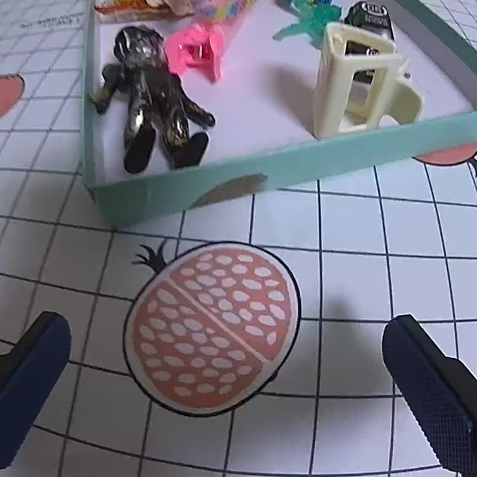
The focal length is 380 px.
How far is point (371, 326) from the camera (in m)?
0.127
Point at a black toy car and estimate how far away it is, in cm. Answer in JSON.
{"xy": [370, 17], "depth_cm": 20.1}
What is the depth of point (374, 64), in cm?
13.9
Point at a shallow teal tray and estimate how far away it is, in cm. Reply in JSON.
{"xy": [278, 171], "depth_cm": 15.3}
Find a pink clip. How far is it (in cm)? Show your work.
Pixel: (198, 52)
Endpoints: (164, 45), (223, 54)
Size in pixels = √((223 − 164)² + (54 − 45)²) = 60 px
Real size ≈ 3.4 cm
Distance from the camera = focal length × real size / size in pixels = 380 × 3.4 / 60 = 21.5 cm
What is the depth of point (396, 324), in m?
0.094
